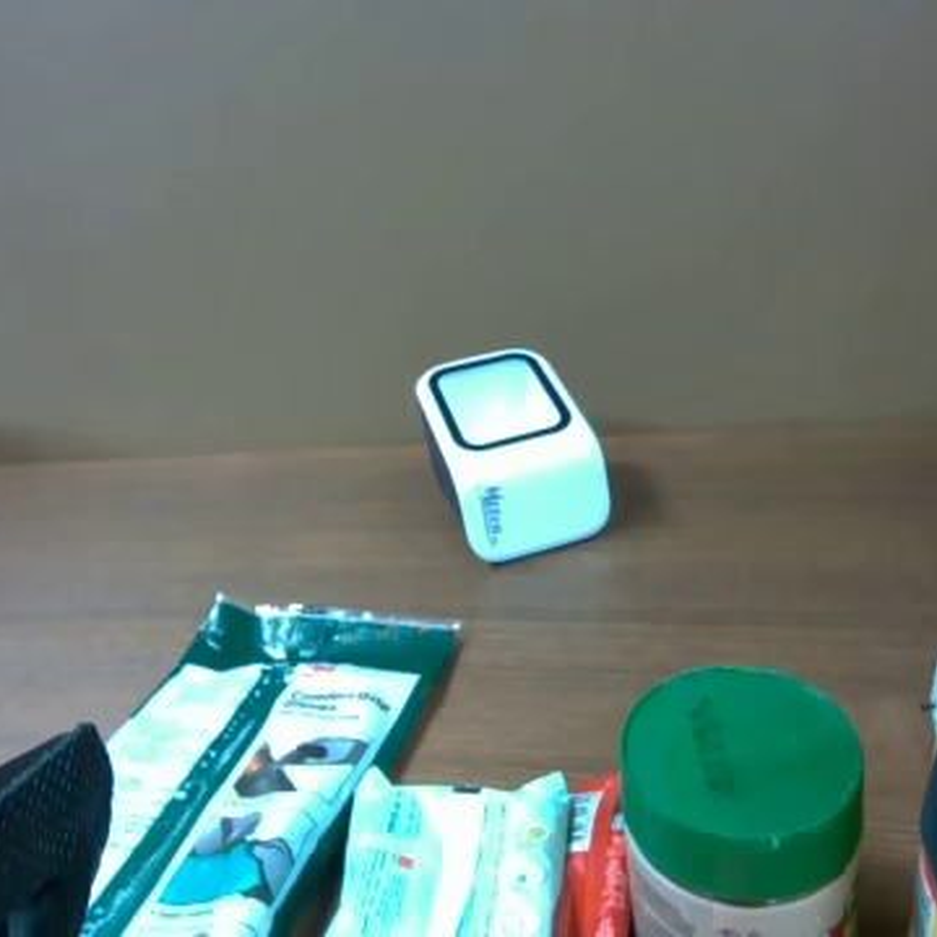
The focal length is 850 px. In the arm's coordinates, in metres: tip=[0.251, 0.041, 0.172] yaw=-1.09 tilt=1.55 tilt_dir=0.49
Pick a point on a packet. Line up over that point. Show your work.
Packet: at (285, 706)
Spot straight below the gripper: below the picture
Offset right in the picture ≈ -0.131 m
Offset up in the picture ≈ 0.226 m
Picture right, in the arm's axes = (cos(yaw), sin(yaw)) = (cos(-1.09), sin(-1.09)) = (0.462, -0.887)
Picture up, in the arm's axes = (-sin(yaw), cos(yaw)) = (0.887, 0.462)
Move = offset right * picture right + offset up * picture up = -0.131 * (0.462, -0.887) + 0.226 * (0.887, 0.462) = (0.140, 0.221) m
New position = tip + move = (0.251, 0.041) + (0.140, 0.221) = (0.391, 0.262) m
Distance to move = sqrt(0.140^2 + 0.221^2) = 0.262 m
Lined up before moving (within 0.02 m)? 0.262 >= 0.02, so no
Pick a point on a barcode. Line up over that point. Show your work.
Barcode: at (586, 802)
Spot straight below the gripper: below the picture
Offset right in the picture ≈ 0.003 m
Offset up in the picture ≈ 0.154 m
Picture right, in the arm's axes = (cos(yaw), sin(yaw)) = (cos(-1.09), sin(-1.09)) = (0.462, -0.887)
Picture up, in the arm's axes = (-sin(yaw), cos(yaw)) = (0.887, 0.462)
Move = offset right * picture right + offset up * picture up = 0.003 * (0.462, -0.887) + 0.154 * (0.887, 0.462) = (0.138, 0.068) m
New position = tip + move = (0.251, 0.041) + (0.138, 0.068) = (0.389, 0.109) m
Distance to move = sqrt(0.138^2 + 0.068^2) = 0.154 m
Lined up before moving (within 0.02 m)? 0.154 >= 0.02, so no
